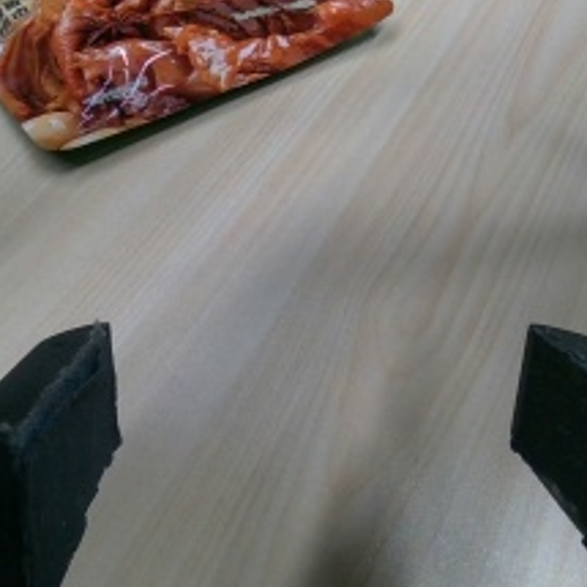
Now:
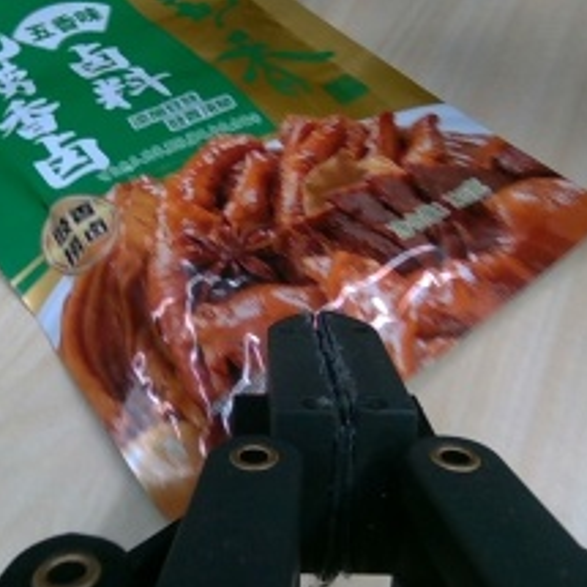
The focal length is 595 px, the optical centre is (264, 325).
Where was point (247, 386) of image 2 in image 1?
[111, 91]
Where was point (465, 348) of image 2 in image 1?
[278, 87]
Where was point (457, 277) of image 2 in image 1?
[276, 44]
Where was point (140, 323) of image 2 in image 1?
[44, 63]
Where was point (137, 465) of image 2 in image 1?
[31, 130]
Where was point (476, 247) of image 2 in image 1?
[294, 29]
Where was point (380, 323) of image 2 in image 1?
[214, 65]
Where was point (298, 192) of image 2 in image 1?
[172, 1]
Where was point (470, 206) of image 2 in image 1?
[298, 9]
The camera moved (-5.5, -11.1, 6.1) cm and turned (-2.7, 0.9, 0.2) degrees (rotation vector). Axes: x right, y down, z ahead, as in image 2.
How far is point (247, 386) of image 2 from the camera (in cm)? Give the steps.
In image 1: (111, 91)
Lens distortion: small
With the camera's turn undone = (111, 91) rotated by (2.7, -0.9, -0.2) degrees = (97, 57)
Parallax in y = 57 − 386 = -329 px
Pixels from centre = 57 − 325 = -268 px
Depth = (focal length × move down − pixels from centre × move ahead) ÷ parallax = (595 × (-11.1) − (-268) × 6.1) ÷ (-329) = (-6604.5 − (-1634.8)) ÷ (-329) = -4969.7 ÷ (-329) = 15.1 cm
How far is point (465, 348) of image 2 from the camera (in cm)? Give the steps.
In image 1: (278, 87)
Lens distortion: small
With the camera's turn undone = (278, 87) rotated by (2.7, -0.9, -0.2) degrees = (268, 54)
Parallax in y = 54 − 348 = -294 px
Pixels from centre = 54 − 325 = -271 px
Depth = (focal length × move down − pixels from centre × move ahead) ÷ parallax = (595 × (-11.1) − (-271) × 6.1) ÷ (-294) = (-6604.5 − (-1653.1)) ÷ (-294) = -4951.4 ÷ (-294) = 16.8 cm
